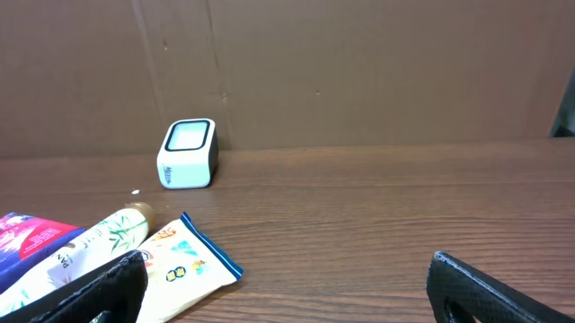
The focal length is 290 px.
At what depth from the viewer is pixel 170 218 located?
1.418ft

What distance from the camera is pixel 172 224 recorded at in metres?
0.371

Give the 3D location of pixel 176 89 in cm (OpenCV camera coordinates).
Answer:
(-22.7, -14.9, 60.9)

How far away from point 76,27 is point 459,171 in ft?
2.508

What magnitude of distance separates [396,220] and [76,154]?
725 mm

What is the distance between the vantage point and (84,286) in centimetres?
6.8

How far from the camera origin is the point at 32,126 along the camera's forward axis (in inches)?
26.32

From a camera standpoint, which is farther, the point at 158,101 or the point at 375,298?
the point at 158,101

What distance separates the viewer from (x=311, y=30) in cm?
54.2

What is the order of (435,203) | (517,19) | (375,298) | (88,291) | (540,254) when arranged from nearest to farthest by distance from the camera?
(88,291), (375,298), (540,254), (435,203), (517,19)

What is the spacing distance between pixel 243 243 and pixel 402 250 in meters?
0.194

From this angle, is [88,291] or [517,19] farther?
[517,19]

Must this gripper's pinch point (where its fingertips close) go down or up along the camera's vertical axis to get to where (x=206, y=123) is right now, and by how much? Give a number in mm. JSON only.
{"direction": "up", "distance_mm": 105}

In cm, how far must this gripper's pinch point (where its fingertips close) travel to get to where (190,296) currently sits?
23.9

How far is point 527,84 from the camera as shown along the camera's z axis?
561 mm

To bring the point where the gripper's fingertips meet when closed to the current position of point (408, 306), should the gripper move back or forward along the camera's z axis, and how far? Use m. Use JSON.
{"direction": "forward", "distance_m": 0.182}

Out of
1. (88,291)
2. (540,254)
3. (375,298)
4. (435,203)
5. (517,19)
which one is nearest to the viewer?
(88,291)

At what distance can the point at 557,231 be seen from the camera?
0.354 m

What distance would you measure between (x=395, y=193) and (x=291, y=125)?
0.878ft

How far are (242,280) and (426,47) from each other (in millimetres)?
515

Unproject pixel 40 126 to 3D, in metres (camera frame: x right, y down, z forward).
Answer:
(-0.565, -0.077, 0.668)

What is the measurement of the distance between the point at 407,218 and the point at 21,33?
79.0cm

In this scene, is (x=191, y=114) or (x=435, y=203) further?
(x=191, y=114)

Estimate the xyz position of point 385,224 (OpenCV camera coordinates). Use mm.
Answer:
(134, 86, 387)

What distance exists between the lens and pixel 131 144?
675 millimetres

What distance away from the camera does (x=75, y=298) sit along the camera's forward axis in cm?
6.5

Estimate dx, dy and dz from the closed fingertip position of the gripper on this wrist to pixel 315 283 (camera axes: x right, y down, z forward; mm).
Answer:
(33, 96, 213)
